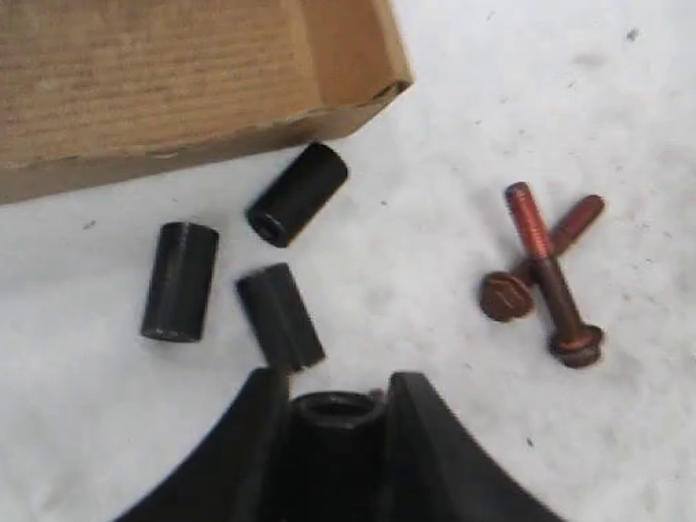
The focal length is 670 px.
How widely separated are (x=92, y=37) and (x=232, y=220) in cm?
7.0

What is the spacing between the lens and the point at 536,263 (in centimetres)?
24.0

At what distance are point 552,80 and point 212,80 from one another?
0.474ft

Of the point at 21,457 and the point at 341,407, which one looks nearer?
the point at 341,407

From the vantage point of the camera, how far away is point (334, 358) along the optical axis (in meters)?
0.220

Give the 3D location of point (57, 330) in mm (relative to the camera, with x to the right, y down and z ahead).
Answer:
(-82, 19, 189)

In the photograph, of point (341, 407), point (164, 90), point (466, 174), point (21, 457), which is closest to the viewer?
point (341, 407)

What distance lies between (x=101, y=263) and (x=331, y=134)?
3.34 inches

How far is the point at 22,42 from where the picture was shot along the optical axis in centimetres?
19.5

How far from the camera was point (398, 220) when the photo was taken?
239 millimetres

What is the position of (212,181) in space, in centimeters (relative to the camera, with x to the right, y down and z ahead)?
(-4.4, -2.6, 21.4)

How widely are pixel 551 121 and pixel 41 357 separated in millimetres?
208

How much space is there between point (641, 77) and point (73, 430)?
0.267 meters

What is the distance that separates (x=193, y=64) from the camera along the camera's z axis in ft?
0.705

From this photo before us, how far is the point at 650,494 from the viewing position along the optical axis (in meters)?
0.260

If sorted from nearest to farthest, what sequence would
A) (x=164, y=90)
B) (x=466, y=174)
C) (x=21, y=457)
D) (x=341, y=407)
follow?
1. (x=341, y=407)
2. (x=21, y=457)
3. (x=164, y=90)
4. (x=466, y=174)

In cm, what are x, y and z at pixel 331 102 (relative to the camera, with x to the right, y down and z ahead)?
(-0.6, -5.4, 22.7)

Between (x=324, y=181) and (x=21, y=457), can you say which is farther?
(x=324, y=181)

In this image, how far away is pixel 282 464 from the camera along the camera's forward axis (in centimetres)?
10.4

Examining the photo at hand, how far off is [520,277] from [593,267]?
0.143 feet

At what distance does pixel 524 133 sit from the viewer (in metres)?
0.269

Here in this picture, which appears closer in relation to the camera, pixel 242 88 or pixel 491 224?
pixel 242 88

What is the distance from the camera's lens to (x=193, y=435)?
0.652ft
